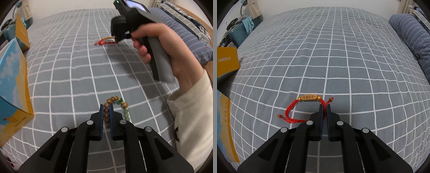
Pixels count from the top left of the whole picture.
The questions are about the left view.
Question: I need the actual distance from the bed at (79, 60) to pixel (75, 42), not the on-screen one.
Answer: ~11.5 centimetres

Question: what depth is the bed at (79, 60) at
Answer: ~19.6 centimetres

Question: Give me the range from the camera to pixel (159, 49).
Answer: ~9.6 centimetres

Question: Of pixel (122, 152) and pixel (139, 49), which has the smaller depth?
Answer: pixel (122, 152)

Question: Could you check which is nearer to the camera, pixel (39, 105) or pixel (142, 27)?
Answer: pixel (142, 27)

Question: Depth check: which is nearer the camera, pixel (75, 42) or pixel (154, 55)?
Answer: pixel (154, 55)

